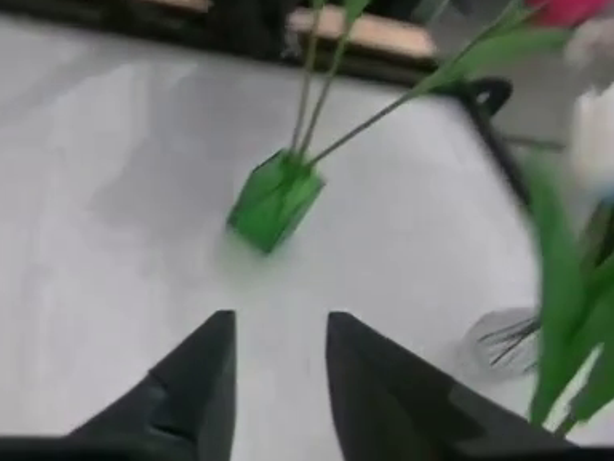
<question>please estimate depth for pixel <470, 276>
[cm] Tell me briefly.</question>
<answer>Pixel <470, 276> sits 58.8 cm from the camera.</answer>
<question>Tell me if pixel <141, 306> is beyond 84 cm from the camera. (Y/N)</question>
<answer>N.</answer>
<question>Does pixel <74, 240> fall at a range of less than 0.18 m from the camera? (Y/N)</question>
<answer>N.</answer>
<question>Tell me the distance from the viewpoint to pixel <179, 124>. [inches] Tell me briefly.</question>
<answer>Pixel <179, 124> has a depth from the camera of 21.1 in.</answer>
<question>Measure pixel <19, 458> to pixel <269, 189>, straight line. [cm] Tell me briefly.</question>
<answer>The real-world distance between pixel <19, 458> and pixel <269, 189> is approximately 42.3 cm.</answer>
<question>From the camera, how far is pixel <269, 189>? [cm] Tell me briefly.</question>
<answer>The depth of pixel <269, 189> is 45.1 cm.</answer>
